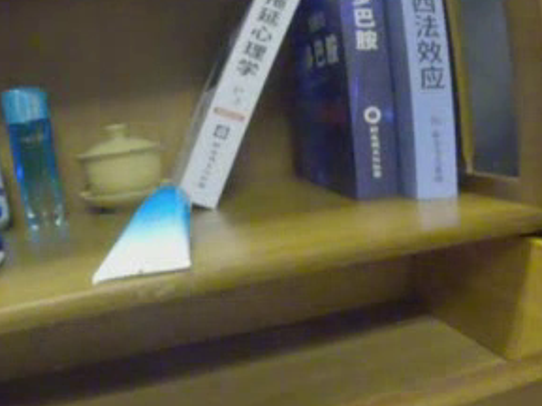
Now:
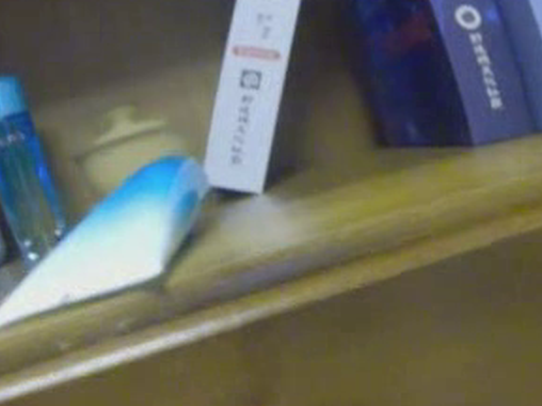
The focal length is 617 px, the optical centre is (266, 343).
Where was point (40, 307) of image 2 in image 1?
[123, 273]
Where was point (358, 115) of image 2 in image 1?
[286, 151]
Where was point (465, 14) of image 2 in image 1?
[371, 112]
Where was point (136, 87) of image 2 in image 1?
[125, 105]
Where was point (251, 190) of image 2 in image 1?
[209, 206]
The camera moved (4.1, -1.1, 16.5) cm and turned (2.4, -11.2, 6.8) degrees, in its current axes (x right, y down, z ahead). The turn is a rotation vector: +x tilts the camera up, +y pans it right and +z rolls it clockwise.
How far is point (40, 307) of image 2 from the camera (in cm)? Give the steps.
Same point in image 1: (123, 273)
Lens distortion: too large to triangulate
Estimated depth ~ 13.9 cm
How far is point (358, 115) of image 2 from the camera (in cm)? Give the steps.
Same point in image 1: (286, 151)
Lens distortion: too large to triangulate
Estimated depth ~ 44.1 cm
